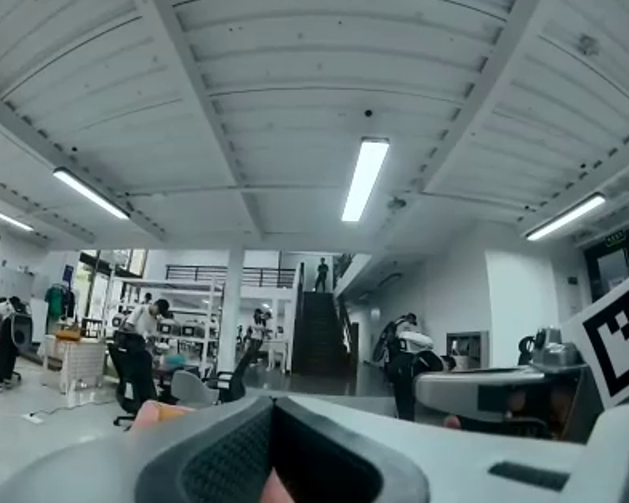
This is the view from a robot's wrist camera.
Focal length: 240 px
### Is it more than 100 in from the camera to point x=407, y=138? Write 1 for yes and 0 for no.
0

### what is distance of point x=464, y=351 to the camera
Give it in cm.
322.1 cm.

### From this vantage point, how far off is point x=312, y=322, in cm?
About 592.6 cm from the camera.

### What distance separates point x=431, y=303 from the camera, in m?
The depth is 4.390 m.

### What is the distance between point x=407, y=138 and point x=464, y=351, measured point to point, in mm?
Close to 3037 mm.

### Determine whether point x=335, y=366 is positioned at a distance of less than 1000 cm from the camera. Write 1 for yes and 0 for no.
1

